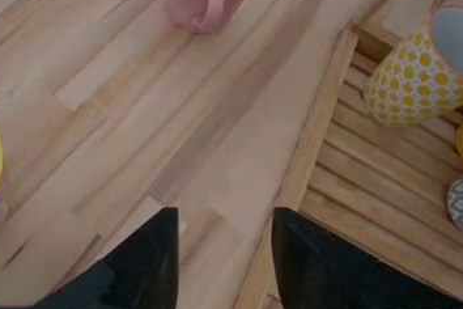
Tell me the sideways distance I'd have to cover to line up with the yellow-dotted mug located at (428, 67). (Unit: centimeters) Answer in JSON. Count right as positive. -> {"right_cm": 18.9}
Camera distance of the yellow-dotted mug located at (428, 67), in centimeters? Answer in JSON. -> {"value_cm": 35.9}
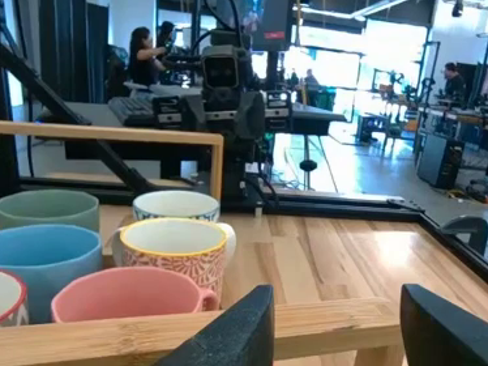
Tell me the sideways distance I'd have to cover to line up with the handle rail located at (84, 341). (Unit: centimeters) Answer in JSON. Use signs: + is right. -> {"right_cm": -7.8}
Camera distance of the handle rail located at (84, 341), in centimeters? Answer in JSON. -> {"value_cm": 12.9}
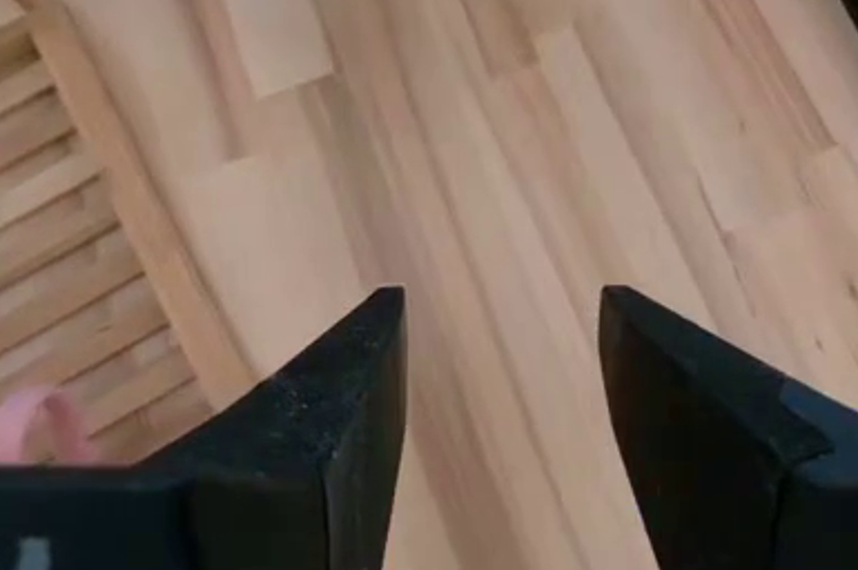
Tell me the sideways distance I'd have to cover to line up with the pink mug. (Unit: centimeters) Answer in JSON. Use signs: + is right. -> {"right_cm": -15.3}
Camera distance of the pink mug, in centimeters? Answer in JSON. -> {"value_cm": 24.5}
